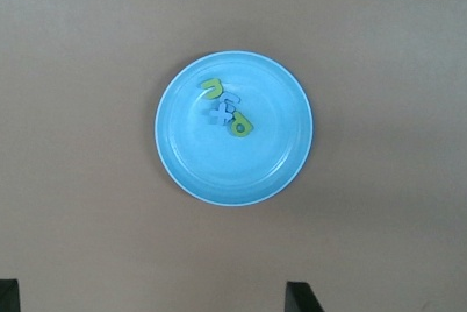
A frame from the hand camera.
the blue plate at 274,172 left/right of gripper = Right.
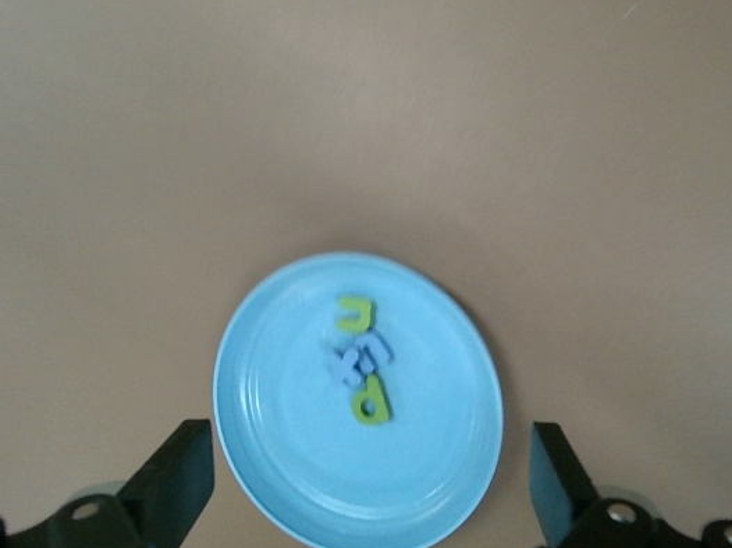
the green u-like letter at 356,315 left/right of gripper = Left.
